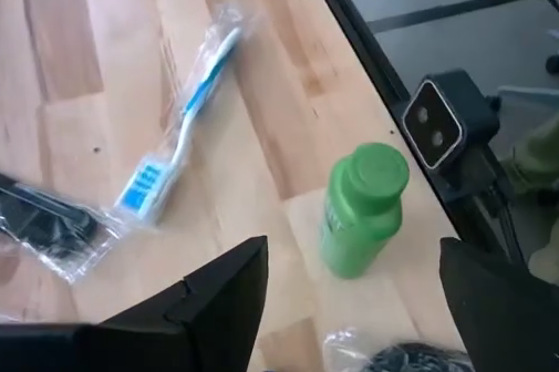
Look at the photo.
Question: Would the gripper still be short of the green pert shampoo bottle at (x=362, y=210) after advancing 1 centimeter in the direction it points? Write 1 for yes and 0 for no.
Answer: 1

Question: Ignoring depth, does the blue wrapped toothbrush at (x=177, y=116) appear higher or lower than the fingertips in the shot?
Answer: In the shot, the blue wrapped toothbrush at (x=177, y=116) appears higher than the fingertips.

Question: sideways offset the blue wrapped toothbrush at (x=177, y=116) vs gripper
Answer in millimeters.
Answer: 111 millimeters to the left to line up with the blue wrapped toothbrush at (x=177, y=116).

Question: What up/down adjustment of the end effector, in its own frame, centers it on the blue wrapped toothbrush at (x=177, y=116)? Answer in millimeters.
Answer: The up/down move of the end effector in its own frame that lines it up with the blue wrapped toothbrush at (x=177, y=116) is 24 millimeters up.

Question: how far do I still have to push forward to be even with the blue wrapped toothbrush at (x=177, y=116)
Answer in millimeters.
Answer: Around 154 millimeters forward.

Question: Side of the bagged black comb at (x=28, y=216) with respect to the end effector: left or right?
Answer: Left, I think.

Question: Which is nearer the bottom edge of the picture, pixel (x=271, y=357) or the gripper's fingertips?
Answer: Pixel (x=271, y=357) is closer to the bottom edge than the gripper's fingertips.

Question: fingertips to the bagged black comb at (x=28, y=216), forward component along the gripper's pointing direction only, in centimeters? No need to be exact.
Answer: Approximately 9 centimeters.

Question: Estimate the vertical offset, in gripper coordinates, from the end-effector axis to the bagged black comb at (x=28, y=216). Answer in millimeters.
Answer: In the end effector's frame, the vertical correction needed to align with the bagged black comb at (x=28, y=216) is 24 millimeters down.

